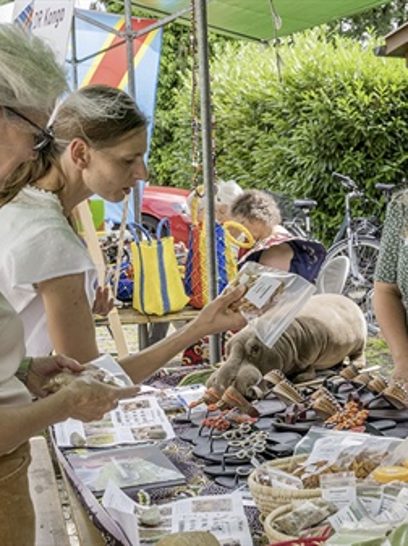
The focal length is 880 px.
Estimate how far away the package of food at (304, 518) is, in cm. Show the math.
Endpoints: (277, 532), (332, 504)
Real span: about 12.4 cm
Span in the image = sqrt((332 - 277)^2 + (532 - 504)^2) = 62 px
Depth = focal length * real span / span in the image = 880 * 12.4 / 62 = 176.0 cm
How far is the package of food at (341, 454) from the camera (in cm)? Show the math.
Endpoints: (299, 443), (400, 443)
Real span: about 24.0 cm
Span in the image = 400 - 299 = 101 px
Depth = focal length * real span / span in the image = 880 * 24.0 / 101 = 209.1 cm
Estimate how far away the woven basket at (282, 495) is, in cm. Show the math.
Endpoints: (258, 510), (320, 489)
Real span: about 14.2 cm
Span in the image = sqrt((320 - 258)^2 + (510 - 489)^2) = 65 px
Depth = focal length * real span / span in the image = 880 * 14.2 / 65 = 192.2 cm
